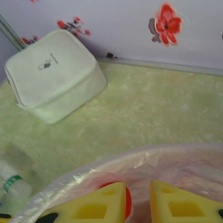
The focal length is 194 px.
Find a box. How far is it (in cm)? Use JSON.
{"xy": [54, 75], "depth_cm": 51.4}
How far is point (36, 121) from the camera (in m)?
0.564
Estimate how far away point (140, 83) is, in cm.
55.8
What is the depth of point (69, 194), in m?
0.136
